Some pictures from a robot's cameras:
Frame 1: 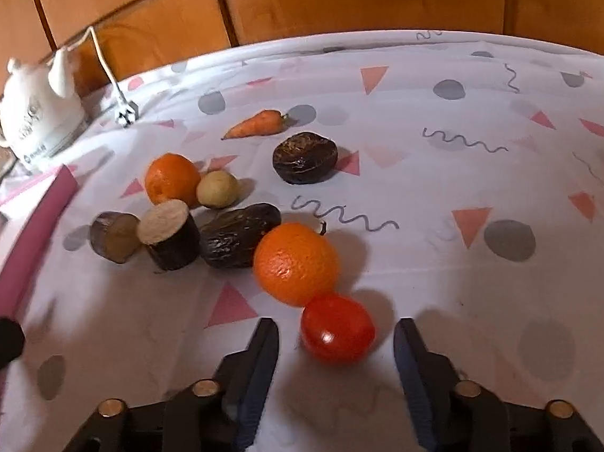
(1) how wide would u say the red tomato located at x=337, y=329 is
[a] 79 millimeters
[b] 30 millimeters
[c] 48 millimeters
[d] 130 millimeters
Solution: b
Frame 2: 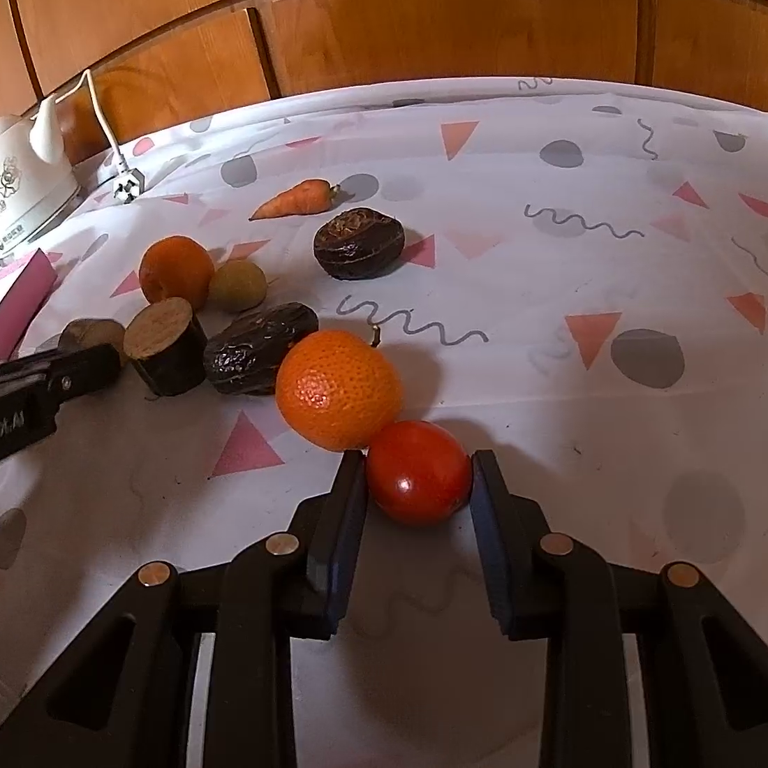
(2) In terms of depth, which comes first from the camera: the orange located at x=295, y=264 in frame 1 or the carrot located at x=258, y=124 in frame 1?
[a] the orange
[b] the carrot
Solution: a
